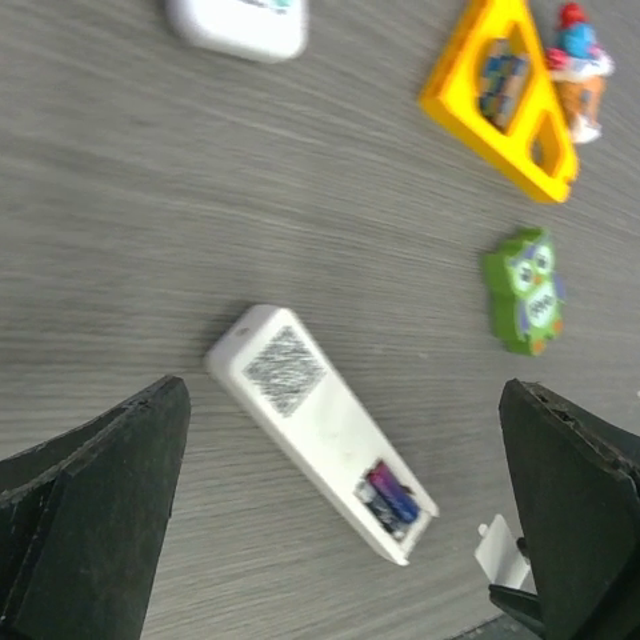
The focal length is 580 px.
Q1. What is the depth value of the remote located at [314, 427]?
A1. 0.235 metres

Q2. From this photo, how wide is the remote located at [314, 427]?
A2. 0.038 metres

